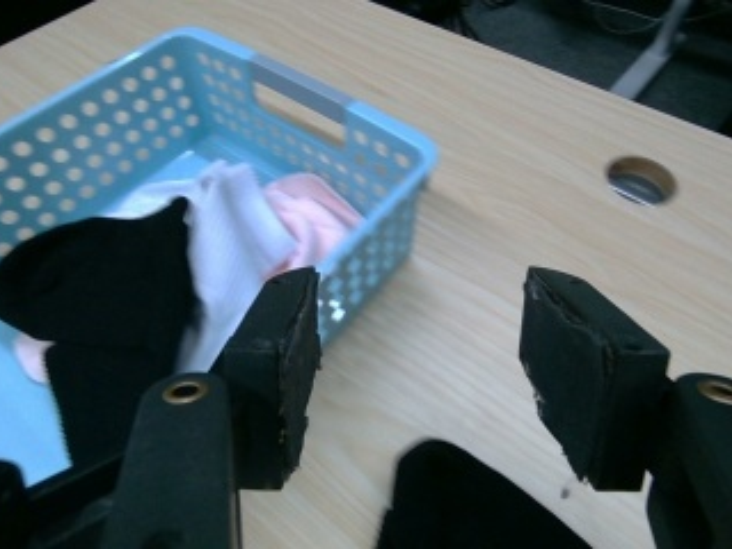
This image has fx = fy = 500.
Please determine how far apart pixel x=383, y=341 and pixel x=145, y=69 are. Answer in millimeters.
232 millimeters.

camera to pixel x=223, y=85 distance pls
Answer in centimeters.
33.9 centimeters.

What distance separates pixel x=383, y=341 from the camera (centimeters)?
28.6 centimeters.

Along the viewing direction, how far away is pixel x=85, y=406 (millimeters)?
254 millimeters.

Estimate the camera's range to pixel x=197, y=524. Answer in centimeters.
4.6 centimeters.

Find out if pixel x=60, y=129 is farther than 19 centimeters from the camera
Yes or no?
Yes.

